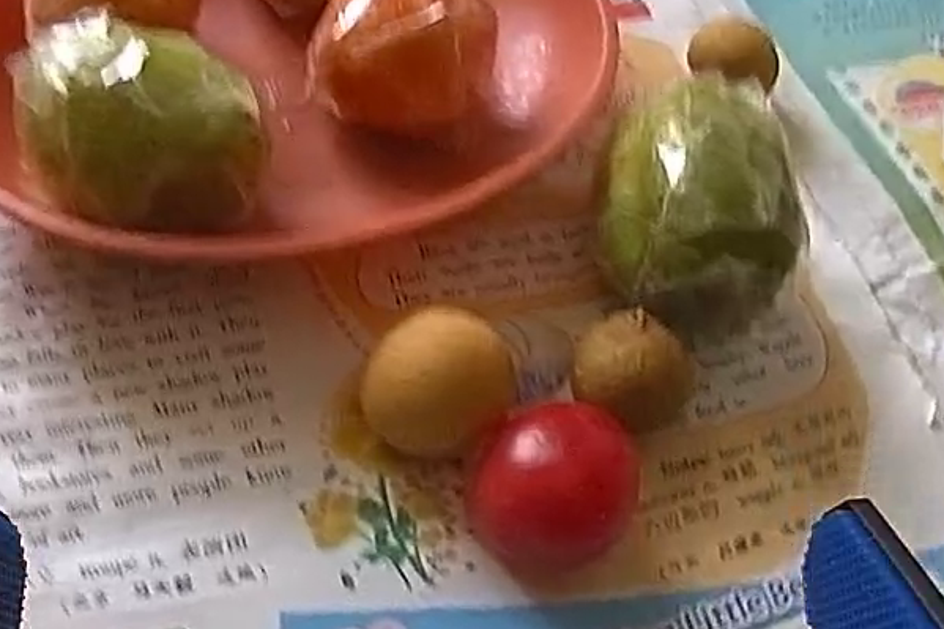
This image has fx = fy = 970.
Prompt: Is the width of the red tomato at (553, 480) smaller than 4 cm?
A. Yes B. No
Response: A

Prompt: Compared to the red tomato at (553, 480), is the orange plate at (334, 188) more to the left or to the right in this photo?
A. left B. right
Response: A

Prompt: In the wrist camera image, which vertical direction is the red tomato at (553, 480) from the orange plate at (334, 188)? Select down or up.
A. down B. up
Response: A

